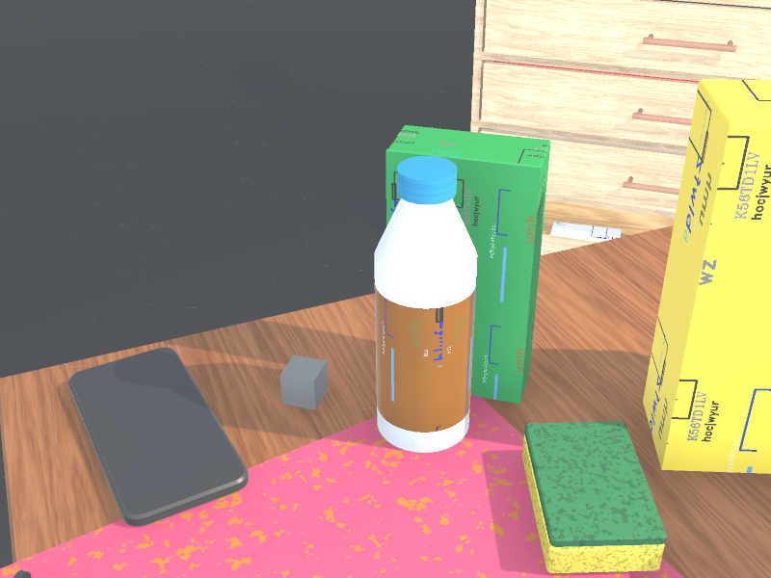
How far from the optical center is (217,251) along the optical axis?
2.14 m

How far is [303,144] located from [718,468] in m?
2.26

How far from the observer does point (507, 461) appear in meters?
0.52

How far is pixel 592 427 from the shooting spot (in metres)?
0.51

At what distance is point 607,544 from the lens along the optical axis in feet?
1.45

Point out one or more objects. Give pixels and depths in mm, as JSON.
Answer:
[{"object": "sponge", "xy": [591, 498], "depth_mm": 461}, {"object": "bottle", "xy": [424, 311], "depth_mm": 477}]

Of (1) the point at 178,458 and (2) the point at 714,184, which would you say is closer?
(2) the point at 714,184

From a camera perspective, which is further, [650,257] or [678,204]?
[650,257]

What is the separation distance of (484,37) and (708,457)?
1279mm

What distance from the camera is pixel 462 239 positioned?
0.47 metres

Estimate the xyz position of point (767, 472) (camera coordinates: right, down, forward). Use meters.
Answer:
(0.210, 0.101, 0.511)

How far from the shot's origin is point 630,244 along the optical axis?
73.4 cm

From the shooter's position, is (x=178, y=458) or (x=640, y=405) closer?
(x=178, y=458)

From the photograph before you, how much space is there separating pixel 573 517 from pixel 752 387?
0.12 meters

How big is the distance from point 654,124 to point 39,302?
4.227 ft

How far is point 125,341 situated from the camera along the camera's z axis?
6.027 ft

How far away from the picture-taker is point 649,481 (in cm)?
50.9

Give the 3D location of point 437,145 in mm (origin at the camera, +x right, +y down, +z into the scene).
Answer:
(28, -78, 506)
